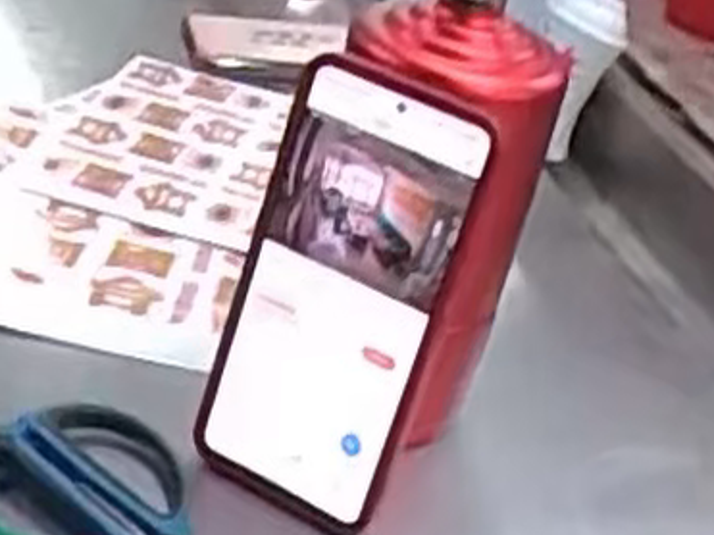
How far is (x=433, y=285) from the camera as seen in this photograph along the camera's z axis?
51.3 cm

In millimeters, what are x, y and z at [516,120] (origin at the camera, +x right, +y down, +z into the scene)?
(58, -54, 523)

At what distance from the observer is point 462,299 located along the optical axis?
0.541 metres

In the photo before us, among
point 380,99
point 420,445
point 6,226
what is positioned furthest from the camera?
point 6,226

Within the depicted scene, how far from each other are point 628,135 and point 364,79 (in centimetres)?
41.5

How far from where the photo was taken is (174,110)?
86.3 cm

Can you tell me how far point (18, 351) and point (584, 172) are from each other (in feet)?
1.388

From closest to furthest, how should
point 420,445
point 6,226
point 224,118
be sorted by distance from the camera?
point 420,445, point 6,226, point 224,118

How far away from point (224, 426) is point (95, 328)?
0.357 ft

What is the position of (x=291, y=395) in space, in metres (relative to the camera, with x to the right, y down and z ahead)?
(-0.025, 0.049, 0.544)

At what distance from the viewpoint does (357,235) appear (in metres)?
0.526

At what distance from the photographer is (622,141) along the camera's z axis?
0.892 m

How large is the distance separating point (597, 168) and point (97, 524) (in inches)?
18.96

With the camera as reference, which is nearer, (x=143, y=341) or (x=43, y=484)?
(x=43, y=484)

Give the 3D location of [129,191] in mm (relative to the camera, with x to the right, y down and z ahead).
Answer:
(-121, -40, 757)

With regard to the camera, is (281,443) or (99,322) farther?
(99,322)

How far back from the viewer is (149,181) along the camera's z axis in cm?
77.0

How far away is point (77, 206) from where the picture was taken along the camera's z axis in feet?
2.381

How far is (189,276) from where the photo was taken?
692 mm

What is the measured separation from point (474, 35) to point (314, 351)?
0.440 feet

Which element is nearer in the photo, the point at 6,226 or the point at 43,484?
the point at 43,484

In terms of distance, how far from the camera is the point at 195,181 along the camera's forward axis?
30.83 inches

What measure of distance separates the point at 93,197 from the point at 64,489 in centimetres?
24.2
